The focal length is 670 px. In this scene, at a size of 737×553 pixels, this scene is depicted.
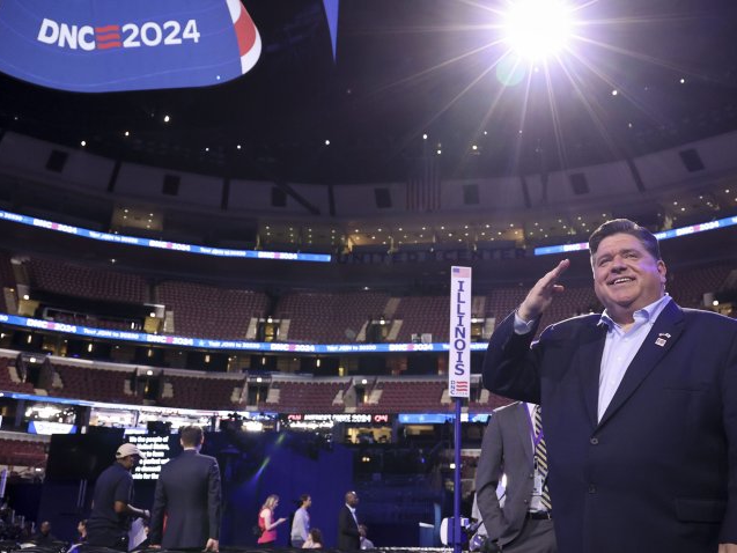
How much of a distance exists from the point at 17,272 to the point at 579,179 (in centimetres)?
3066

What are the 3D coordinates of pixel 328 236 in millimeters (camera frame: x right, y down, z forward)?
(-2474, -2445, 41285)

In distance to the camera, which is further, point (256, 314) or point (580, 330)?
point (256, 314)

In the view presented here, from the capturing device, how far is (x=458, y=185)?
129ft

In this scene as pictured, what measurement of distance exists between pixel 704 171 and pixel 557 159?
730 centimetres

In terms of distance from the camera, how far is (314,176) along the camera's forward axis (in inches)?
1537

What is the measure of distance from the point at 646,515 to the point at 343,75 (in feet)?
87.3

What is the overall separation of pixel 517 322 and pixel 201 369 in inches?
1458

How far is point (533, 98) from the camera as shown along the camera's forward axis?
30685 mm

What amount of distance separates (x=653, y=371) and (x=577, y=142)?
34.7m

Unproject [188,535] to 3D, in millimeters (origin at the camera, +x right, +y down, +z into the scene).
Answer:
(-1677, 2404, 6288)

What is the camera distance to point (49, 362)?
3349 cm

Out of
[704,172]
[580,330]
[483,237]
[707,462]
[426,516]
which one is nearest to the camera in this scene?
[707,462]

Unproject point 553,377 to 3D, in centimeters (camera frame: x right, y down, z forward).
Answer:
(72, 39, 260)

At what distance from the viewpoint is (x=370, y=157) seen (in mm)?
36657

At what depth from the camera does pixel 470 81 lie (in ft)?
93.3

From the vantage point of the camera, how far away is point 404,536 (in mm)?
18364

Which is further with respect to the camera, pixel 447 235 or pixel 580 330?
pixel 447 235

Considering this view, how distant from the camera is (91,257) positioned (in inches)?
1504

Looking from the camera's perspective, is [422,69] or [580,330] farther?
[422,69]

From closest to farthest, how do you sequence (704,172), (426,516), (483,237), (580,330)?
(580,330)
(426,516)
(704,172)
(483,237)

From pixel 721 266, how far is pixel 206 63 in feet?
113

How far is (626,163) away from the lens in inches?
1417
